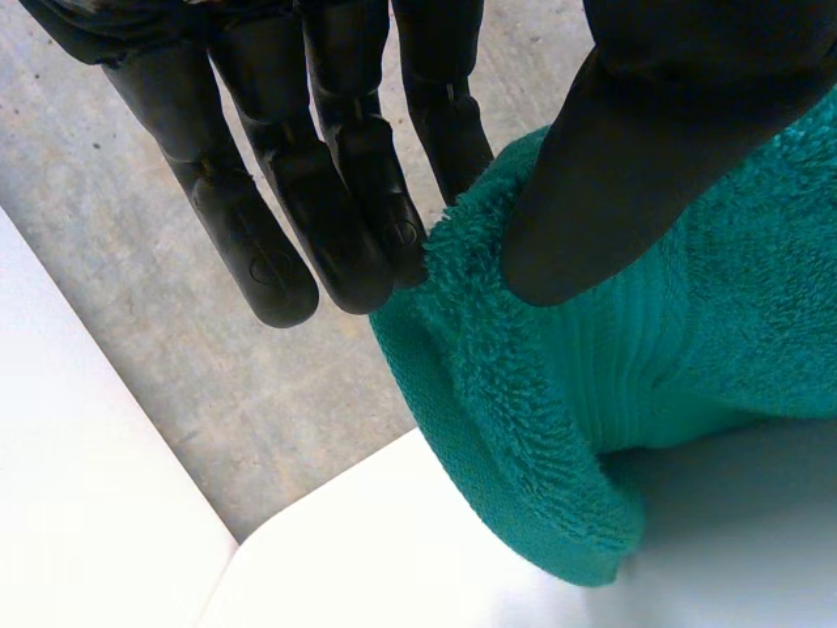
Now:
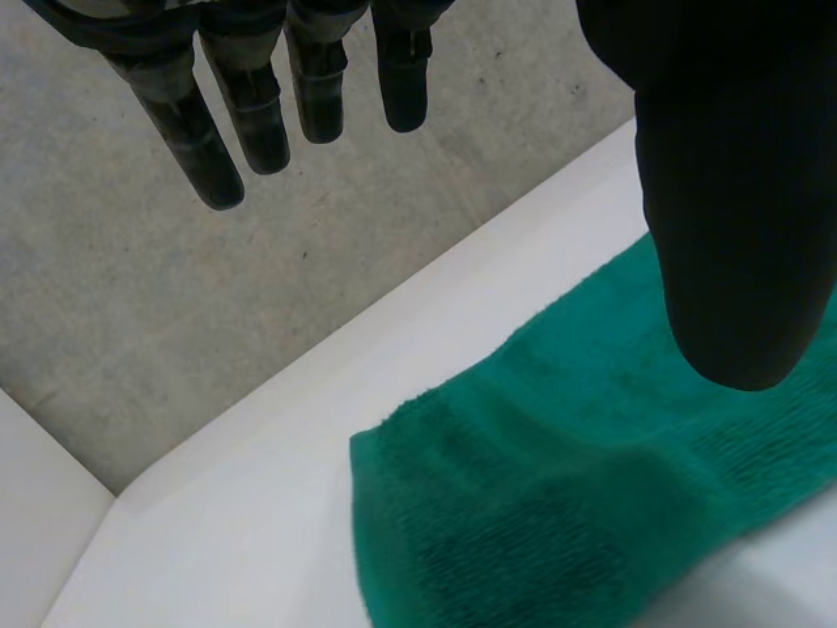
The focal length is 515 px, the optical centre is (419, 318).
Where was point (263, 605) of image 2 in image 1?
out of view
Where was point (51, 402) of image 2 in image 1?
[192, 441]
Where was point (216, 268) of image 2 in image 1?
[356, 322]
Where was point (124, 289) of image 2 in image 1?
[269, 337]
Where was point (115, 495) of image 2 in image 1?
[239, 542]
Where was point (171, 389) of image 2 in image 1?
[301, 439]
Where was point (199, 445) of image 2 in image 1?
[325, 502]
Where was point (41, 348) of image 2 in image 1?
[189, 388]
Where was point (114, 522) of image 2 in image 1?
[239, 573]
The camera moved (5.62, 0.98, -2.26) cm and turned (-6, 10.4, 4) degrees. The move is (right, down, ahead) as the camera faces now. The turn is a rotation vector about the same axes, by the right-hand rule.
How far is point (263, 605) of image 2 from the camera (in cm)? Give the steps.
Same point in image 1: out of view, so can't triangulate
Depth: about 26.4 cm
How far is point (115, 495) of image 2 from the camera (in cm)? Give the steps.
Same point in image 1: (239, 542)
Lens distortion: small
Corrected for the turn = (239, 542) rotated by (6, -10.4, -4) degrees = (152, 511)
Shift in x = 152 - 115 = 37 px
Pixels from centre = 152 - 419 = -267 px
Depth = (focal length * move right - pixels from centre * move ahead) / shift = (515 * 5.62 - (-267) * (-2.26)) / 37 = (2894.3 - 603.42) / 37 = 2290.88 / 37 = 61.9 cm
